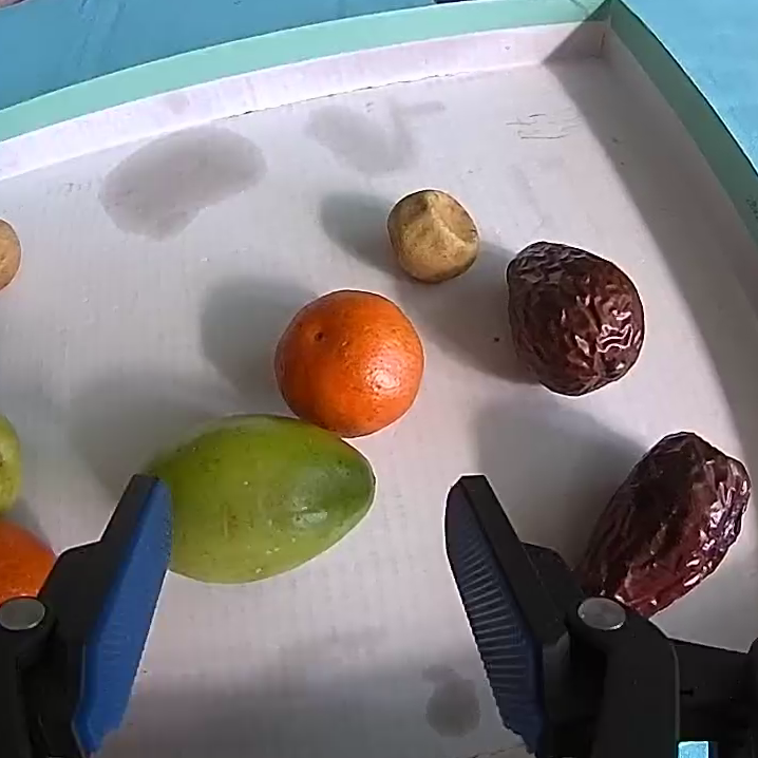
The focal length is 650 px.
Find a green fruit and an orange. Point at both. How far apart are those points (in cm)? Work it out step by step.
Green fruit: pixel (267, 492), depth: about 12.9 cm
Orange: pixel (349, 358), depth: about 14.5 cm
Gap in the image plane: about 3.2 cm
Depth gap = 14.5 - 12.9 = 1.6 cm
Total distance = sqrt(gap in the image plane^2 + depth gap^2) = sqrt(3.2^2 + 1.6^2) = 3.6 cm
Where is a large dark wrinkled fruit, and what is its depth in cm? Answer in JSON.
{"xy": [579, 320], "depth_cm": 14.4}
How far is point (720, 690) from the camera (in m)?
0.063
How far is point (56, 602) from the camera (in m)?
0.083
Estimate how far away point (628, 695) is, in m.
0.061
